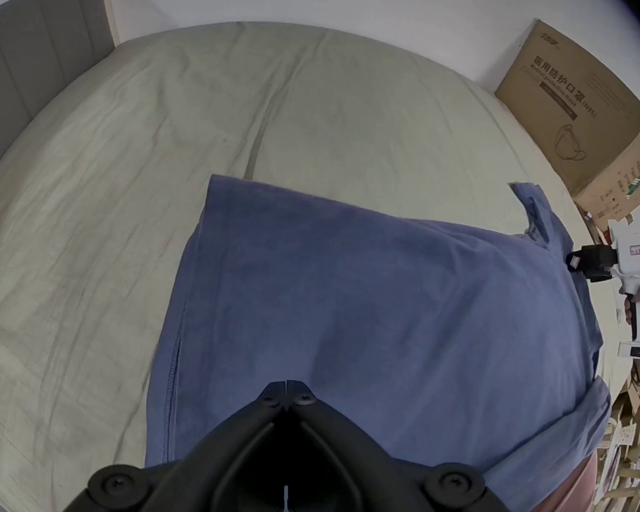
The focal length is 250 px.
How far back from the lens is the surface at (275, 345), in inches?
I'd say 5.6 inches.
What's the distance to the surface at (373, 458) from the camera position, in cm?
Estimated at 5.1 centimetres.
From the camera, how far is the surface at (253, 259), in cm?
Roughly 16.5 centimetres from the viewpoint.
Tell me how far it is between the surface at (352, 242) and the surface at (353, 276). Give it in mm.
It comes to 26 millimetres.
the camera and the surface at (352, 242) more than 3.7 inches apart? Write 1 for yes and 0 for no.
1
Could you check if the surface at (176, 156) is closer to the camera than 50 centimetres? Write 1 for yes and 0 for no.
1
